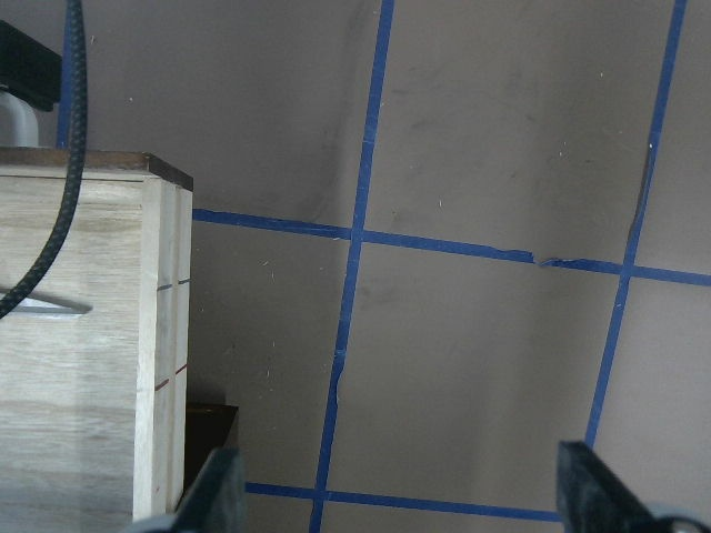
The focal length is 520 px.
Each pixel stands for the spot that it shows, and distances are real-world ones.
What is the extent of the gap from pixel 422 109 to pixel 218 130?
164 millimetres

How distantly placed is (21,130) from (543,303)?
0.39 meters

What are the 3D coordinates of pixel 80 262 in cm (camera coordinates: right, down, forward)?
(-16.8, -0.2, 31.2)

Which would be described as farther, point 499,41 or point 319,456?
point 319,456

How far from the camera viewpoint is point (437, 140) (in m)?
0.42

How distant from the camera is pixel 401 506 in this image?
18.17 inches

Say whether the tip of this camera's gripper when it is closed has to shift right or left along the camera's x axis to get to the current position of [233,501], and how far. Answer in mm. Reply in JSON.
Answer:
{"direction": "left", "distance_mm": 44}

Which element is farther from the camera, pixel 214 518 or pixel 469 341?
pixel 469 341

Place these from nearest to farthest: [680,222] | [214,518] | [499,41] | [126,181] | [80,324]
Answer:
1. [214,518]
2. [126,181]
3. [80,324]
4. [499,41]
5. [680,222]

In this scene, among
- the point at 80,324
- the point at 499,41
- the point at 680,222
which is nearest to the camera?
the point at 80,324

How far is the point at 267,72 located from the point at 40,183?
185 millimetres

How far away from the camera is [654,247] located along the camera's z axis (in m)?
0.44

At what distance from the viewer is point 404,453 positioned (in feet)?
1.49

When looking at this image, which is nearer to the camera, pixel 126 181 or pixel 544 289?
pixel 126 181

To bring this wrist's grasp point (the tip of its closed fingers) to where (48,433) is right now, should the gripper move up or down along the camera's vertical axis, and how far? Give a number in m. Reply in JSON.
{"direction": "down", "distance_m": 0.044}

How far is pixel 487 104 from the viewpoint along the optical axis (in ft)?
1.37

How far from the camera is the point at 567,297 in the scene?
1.455 feet

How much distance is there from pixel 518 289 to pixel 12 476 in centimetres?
38.5

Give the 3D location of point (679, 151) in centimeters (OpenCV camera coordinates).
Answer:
(26.9, -9.6, 43.0)

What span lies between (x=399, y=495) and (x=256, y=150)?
1.061 feet

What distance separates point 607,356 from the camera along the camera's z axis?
0.45 metres

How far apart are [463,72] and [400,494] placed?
0.36 metres

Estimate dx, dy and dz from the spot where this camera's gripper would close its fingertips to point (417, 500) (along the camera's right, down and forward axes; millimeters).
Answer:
(41, 151, 302)

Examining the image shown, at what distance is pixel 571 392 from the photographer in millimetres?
456

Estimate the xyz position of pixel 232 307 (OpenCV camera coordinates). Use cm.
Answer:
(-10.4, 3.4, 43.0)

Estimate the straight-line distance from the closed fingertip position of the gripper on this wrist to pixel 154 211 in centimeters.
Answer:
18.7

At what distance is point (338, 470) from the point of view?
0.45 m
